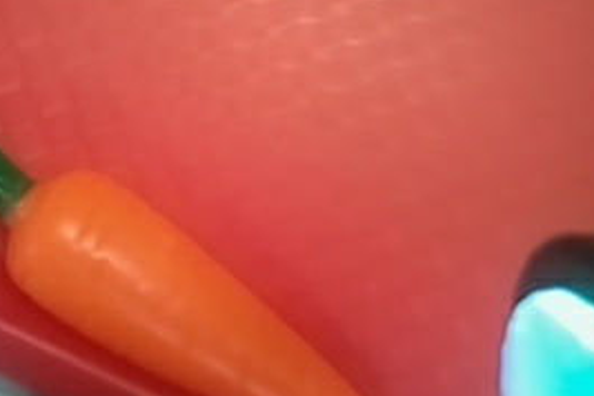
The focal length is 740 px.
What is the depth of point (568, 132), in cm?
15.9
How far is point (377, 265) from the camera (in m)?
0.156
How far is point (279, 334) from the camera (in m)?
0.147
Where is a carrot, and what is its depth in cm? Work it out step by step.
Location: (99, 259)
Edge pixels: (108, 348), (186, 237)
Apparent span = √((186 - 108)² + (348 - 237)²) = 136 px
Physical span ≈ 2.6 cm
Distance = focal length × physical span / apparent span = 740 × 2.6 / 136 = 14.1 cm
